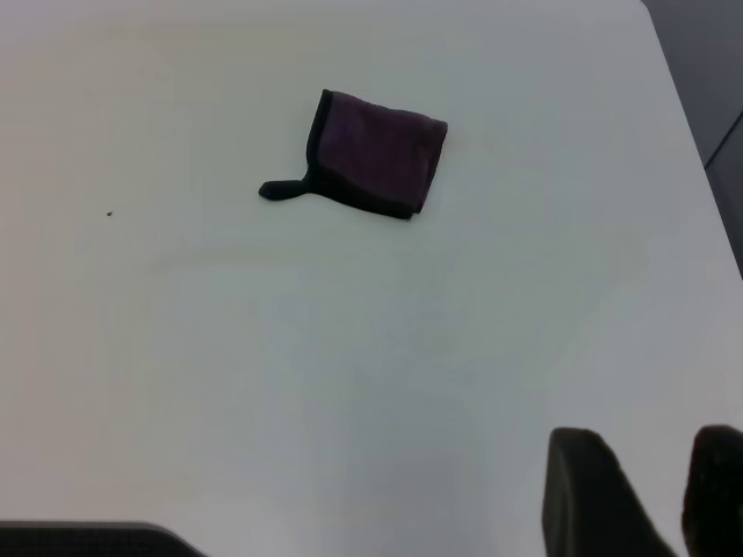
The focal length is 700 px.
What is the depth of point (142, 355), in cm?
52.1
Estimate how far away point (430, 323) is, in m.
0.550
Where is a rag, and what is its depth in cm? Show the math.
Pixel: (379, 153)
Opposite edges: (341, 204), (369, 103)
Span in the image = sqrt((369 - 341)**2 + (204 - 103)**2) = 105 px
Physical span ~ 9.2 cm
Depth = focal length * physical span / span in the image = 700 * 9.2 / 105 = 61.3 cm
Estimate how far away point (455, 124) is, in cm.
65.8
